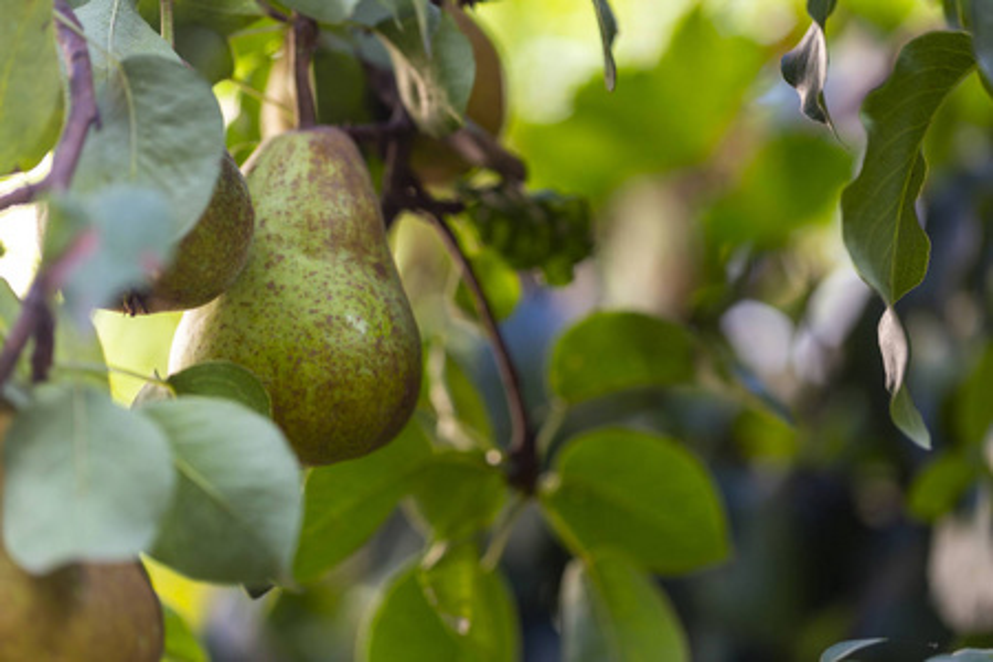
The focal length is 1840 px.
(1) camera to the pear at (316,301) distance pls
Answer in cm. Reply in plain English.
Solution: From where the picture was taken, the pear at (316,301) is about 51.6 cm away.
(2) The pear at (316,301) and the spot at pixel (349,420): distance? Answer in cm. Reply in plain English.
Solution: distance from the pear at (316,301) to the spot at pixel (349,420) is roughly 3.5 cm
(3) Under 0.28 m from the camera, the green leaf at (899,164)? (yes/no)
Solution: No.
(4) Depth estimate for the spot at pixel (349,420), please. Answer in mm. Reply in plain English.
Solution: The camera is separated from the spot at pixel (349,420) by 512 mm.
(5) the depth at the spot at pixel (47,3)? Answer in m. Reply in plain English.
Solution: Measured from the camera, the spot at pixel (47,3) is 0.440 m away.
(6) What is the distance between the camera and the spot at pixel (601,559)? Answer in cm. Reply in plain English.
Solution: The depth of the spot at pixel (601,559) is 71.2 cm.
